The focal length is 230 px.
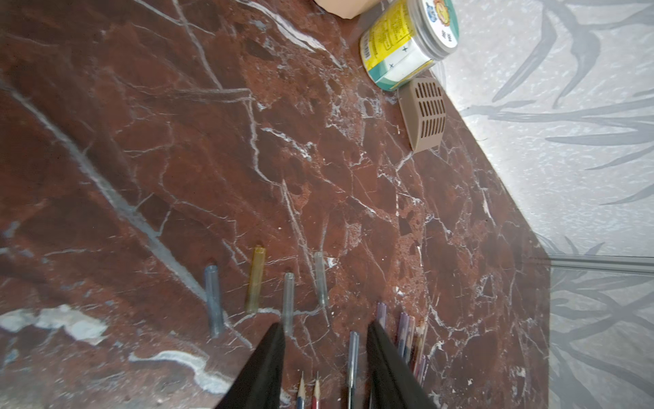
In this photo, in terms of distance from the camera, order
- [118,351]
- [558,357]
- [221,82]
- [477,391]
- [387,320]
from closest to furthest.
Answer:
[118,351], [221,82], [387,320], [477,391], [558,357]

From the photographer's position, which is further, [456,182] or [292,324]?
[456,182]

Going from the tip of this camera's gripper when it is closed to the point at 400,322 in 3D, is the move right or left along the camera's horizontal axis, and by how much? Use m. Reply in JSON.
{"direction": "right", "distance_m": 0.092}

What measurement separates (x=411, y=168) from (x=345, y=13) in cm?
20.3

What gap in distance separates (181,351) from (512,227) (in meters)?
0.660

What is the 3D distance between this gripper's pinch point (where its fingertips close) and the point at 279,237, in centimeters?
12.1

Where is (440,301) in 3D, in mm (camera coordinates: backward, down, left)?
(-338, 135, -170)

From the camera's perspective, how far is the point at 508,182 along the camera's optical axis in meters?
0.566

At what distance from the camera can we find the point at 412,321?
0.291 meters

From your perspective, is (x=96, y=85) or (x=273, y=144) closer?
(x=96, y=85)

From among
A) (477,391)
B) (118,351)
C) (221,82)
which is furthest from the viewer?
(477,391)

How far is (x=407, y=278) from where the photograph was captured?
0.301 metres

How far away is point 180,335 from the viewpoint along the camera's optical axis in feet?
0.518

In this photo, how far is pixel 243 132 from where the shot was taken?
0.197 metres

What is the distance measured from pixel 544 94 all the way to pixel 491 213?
8.46 inches

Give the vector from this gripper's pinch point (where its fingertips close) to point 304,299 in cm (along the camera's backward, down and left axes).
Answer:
(-11.9, 3.3, 2.0)

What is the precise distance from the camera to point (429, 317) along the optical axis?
318 millimetres

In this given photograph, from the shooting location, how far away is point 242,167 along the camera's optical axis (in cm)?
19.4

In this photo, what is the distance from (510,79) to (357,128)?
0.330 m

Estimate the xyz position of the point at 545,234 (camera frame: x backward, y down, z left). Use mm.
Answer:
(-667, 85, -645)

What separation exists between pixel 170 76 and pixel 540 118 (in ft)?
1.922

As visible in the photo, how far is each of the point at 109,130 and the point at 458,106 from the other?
544mm

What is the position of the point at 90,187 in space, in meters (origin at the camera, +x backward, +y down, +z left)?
(-0.140, -0.009, 0.144)

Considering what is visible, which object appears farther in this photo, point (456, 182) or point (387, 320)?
point (456, 182)

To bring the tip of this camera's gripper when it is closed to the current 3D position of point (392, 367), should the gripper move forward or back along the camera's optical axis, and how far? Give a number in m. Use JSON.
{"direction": "back", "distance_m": 0.027}

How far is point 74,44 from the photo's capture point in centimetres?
14.3

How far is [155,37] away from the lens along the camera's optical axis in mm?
168
